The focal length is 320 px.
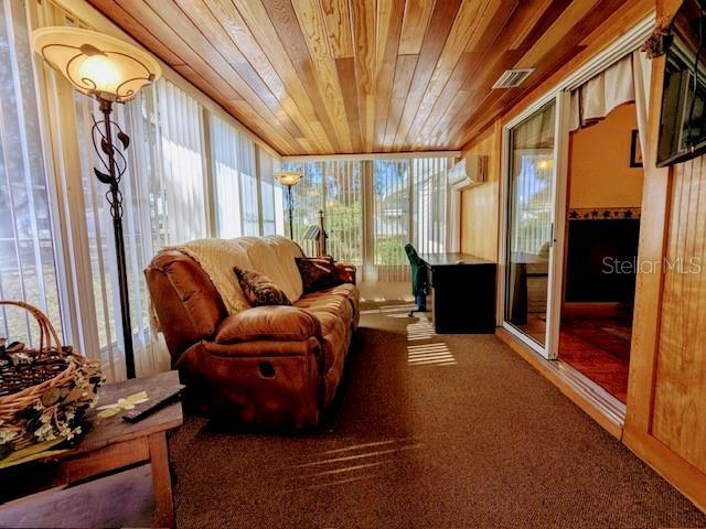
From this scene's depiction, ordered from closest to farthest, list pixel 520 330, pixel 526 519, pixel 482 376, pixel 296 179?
1. pixel 526 519
2. pixel 482 376
3. pixel 520 330
4. pixel 296 179

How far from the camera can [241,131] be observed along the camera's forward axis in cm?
341

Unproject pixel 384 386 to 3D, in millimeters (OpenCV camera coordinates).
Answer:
(223, 866, 2293)

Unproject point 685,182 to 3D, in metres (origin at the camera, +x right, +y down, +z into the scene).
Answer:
(1.34, -0.33, 1.30)

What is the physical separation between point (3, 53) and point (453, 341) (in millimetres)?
3435

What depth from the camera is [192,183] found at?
2549 millimetres

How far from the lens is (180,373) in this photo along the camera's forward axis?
1.81 metres

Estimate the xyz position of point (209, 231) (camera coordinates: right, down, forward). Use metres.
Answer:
(-1.23, -0.28, 2.77)

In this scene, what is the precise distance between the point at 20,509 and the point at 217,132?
2.89m

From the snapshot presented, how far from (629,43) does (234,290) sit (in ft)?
8.41

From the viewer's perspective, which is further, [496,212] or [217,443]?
[496,212]

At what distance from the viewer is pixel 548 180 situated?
2.48 meters

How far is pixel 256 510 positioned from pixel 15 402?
92cm

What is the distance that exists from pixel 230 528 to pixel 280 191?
14.3ft

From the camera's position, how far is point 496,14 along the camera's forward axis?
1.66 m

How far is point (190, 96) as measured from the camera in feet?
8.09

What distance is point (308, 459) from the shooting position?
5.12 feet

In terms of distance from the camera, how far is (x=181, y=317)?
1769 millimetres

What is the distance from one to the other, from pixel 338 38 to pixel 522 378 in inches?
100

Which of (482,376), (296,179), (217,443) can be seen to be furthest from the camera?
(296,179)

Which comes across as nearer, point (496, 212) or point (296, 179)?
point (496, 212)

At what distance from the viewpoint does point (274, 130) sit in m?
3.64

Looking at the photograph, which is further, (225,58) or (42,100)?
(225,58)
